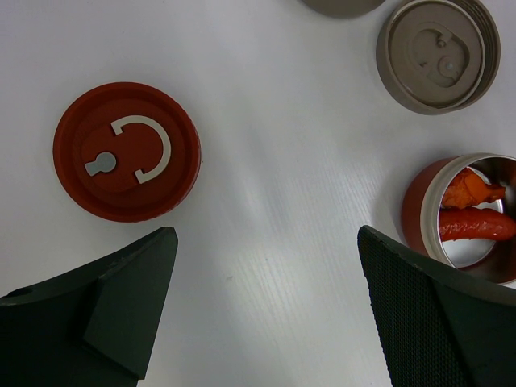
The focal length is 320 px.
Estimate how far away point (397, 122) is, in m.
0.301
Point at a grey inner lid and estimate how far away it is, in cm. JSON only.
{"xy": [436, 43], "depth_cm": 30.0}
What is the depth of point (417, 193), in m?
0.280
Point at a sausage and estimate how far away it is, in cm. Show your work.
Pixel: (468, 223)
Edges: (477, 208), (477, 238)
Apparent size = 238 − 208 = 30 px
True size ≈ 2.7 cm
Depth = focal length × true size ÷ apparent size = 320 × 2.7 ÷ 30 = 28.8 cm
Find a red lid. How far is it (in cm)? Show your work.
Pixel: (127, 147)
Edges: (53, 151), (200, 151)
Apparent size = 200 − 53 = 147 px
True size ≈ 11.4 cm
Depth = focal length × true size ÷ apparent size = 320 × 11.4 ÷ 147 = 24.8 cm
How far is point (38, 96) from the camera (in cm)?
25.9
